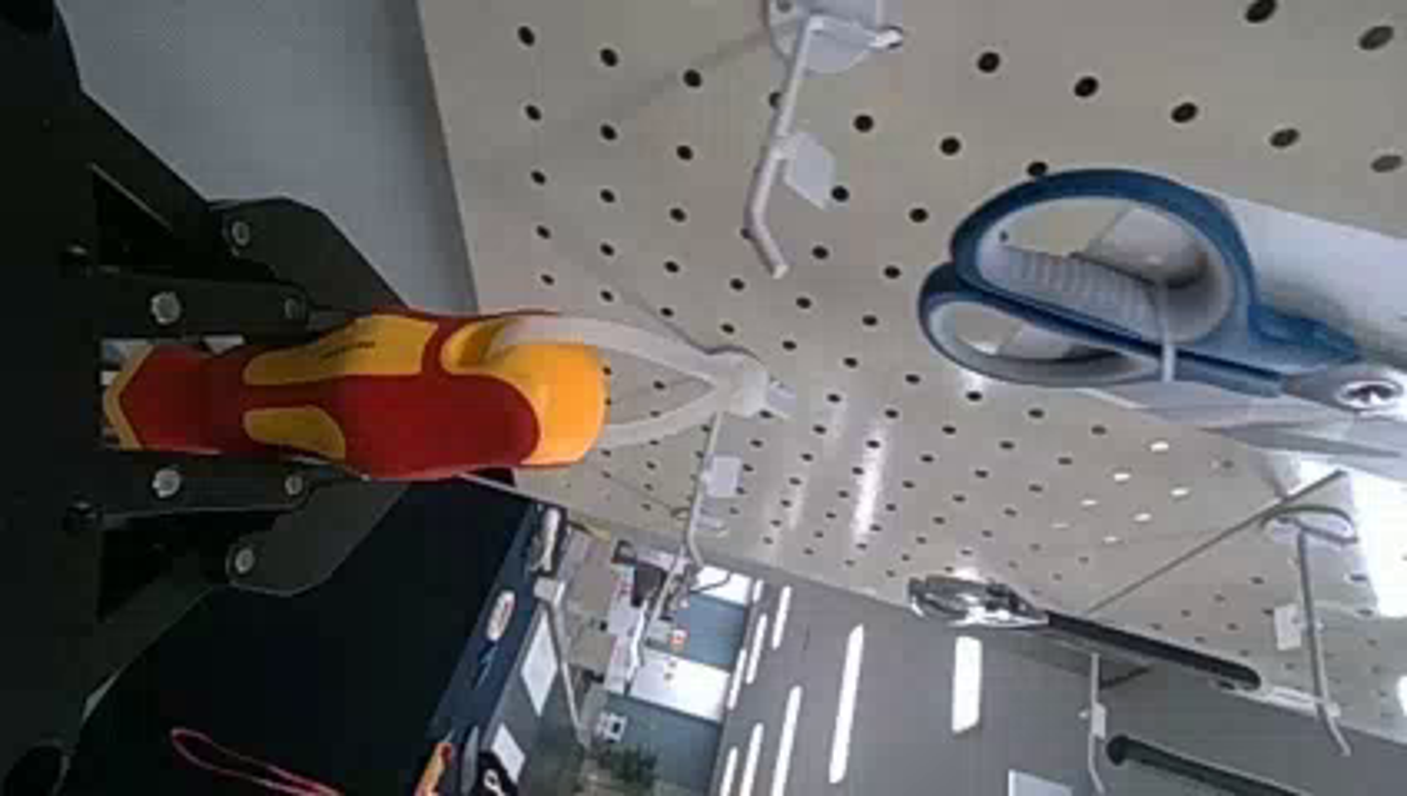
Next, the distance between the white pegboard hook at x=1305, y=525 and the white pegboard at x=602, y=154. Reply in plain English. The white pegboard at x=602, y=154 lies at a distance from the white pegboard hook at x=1305, y=525 of about 363 mm.
